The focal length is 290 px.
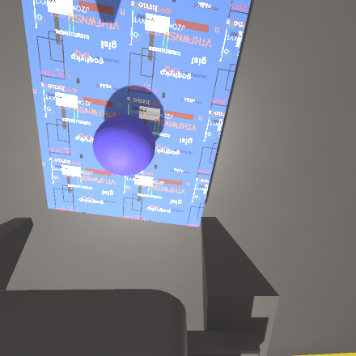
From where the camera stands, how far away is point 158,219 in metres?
0.25

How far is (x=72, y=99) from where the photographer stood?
201 mm

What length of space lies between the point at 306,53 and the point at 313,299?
0.28 m

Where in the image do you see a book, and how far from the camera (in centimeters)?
(140, 74), 19.0 centimeters

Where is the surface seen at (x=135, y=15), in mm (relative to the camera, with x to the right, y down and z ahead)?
(-24, -94, 172)

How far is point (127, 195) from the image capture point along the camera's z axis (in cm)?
24.1

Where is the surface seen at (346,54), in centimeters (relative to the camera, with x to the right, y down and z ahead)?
(11.8, -8.7, 19.9)

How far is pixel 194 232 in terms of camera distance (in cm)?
29.4

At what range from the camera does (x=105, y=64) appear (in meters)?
0.19

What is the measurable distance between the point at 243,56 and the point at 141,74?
0.07m

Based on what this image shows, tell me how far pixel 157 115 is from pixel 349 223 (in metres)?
0.22

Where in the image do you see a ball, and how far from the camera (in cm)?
[124, 145], 17.5 cm

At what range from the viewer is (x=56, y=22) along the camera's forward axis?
177 mm

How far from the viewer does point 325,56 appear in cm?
20.1

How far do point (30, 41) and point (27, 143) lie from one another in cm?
9.3

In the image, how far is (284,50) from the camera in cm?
20.0
